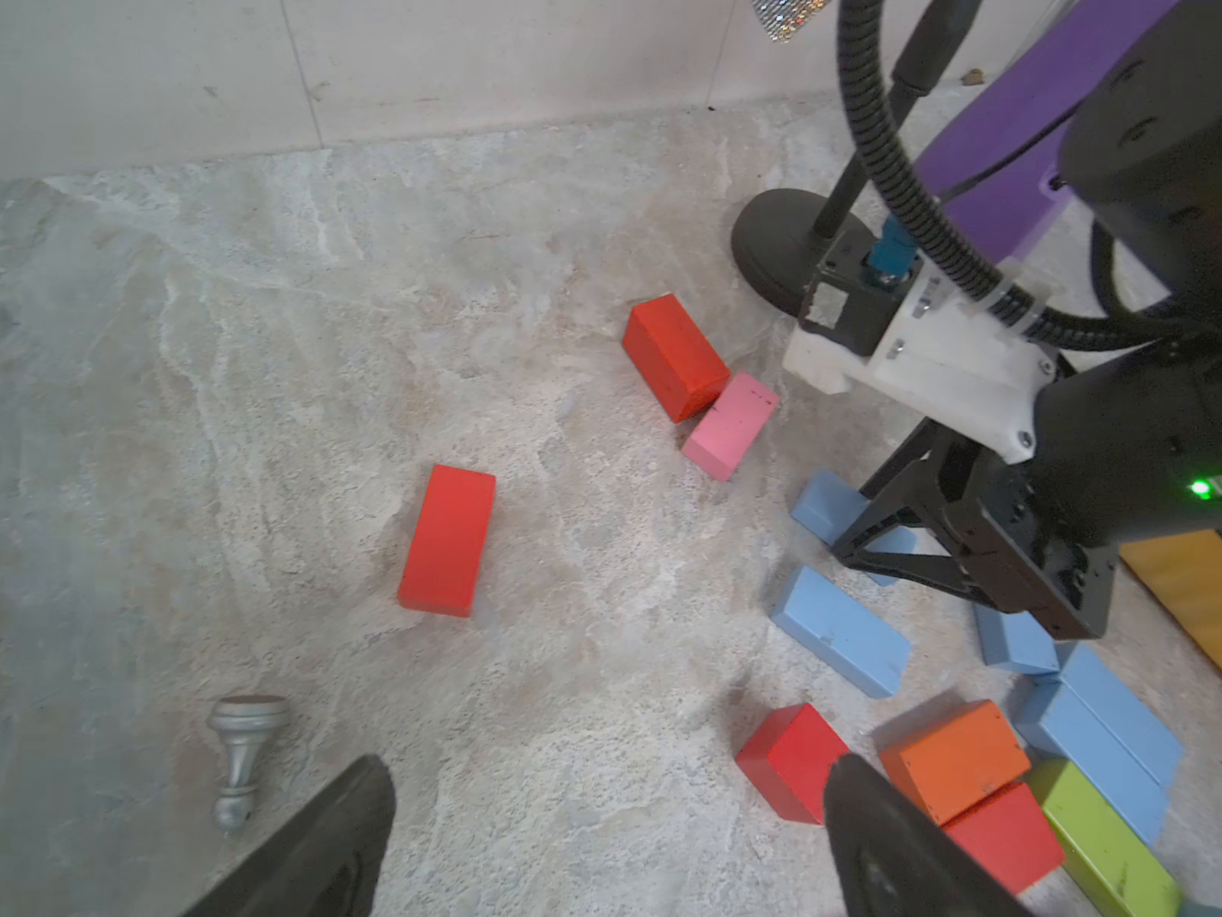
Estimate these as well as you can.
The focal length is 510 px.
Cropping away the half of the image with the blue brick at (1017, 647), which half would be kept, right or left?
left
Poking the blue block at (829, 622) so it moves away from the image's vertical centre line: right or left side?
left
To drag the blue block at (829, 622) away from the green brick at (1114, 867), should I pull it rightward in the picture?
no
